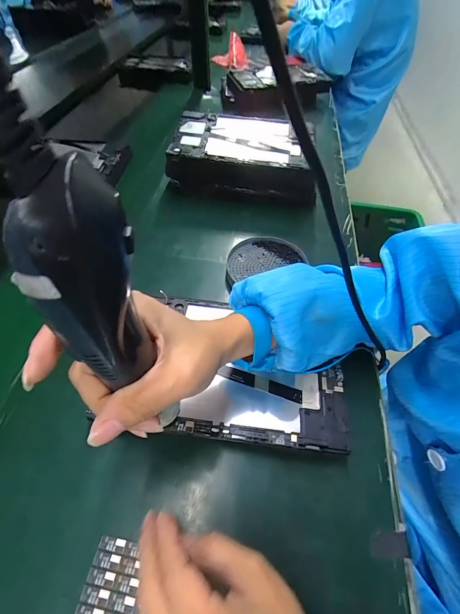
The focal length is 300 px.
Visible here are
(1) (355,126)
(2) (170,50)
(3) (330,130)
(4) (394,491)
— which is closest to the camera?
(4) (394,491)

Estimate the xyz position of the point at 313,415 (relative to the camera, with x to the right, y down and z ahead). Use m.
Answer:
(0.079, 0.103, 0.281)

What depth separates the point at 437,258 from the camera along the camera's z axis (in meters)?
0.263

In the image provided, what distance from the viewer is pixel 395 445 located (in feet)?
1.220

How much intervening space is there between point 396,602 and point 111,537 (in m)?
0.227

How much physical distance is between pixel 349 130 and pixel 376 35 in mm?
246

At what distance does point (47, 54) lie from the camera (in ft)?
3.799

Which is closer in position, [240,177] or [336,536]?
[336,536]

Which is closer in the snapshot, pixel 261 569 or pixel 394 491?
pixel 261 569

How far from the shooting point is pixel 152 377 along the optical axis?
0.164m

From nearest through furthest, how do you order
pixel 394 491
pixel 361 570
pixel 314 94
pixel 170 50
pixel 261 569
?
1. pixel 261 569
2. pixel 361 570
3. pixel 394 491
4. pixel 314 94
5. pixel 170 50

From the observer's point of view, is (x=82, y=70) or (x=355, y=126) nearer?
(x=355, y=126)

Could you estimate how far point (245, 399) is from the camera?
332 mm

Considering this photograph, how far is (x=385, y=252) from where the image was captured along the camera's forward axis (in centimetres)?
31.7

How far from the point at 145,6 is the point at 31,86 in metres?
0.605

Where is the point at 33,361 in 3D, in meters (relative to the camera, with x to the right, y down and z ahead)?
(-0.096, 0.027, 0.144)

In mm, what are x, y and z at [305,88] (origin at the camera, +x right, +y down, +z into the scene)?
(179, -521, 706)

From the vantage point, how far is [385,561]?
0.786 ft

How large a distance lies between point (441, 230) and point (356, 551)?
27.8cm

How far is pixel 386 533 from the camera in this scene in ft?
0.816

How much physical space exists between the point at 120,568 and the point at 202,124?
588 millimetres

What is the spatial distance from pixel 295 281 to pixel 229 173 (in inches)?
12.09

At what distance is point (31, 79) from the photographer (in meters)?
1.238
